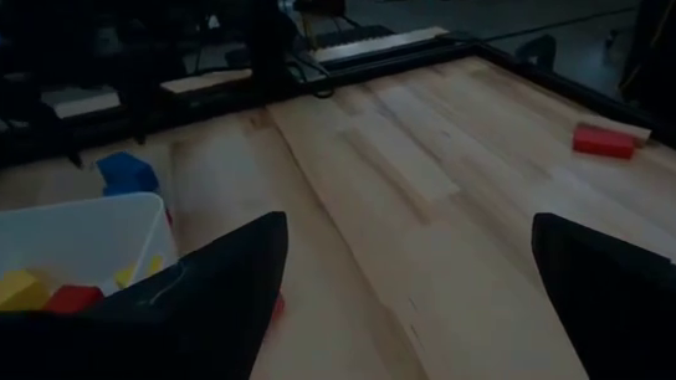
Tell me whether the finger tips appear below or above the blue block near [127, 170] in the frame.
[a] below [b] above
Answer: a
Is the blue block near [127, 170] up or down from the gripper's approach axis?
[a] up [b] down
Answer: b
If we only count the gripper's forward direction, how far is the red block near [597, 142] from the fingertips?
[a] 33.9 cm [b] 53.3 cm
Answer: a
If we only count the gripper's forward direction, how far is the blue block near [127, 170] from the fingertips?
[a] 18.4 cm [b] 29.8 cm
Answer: b
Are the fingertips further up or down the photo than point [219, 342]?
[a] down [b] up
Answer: b
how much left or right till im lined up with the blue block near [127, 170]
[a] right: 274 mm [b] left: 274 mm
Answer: b
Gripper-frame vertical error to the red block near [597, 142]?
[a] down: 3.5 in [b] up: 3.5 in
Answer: a
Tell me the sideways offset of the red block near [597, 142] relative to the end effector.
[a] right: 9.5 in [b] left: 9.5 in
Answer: a
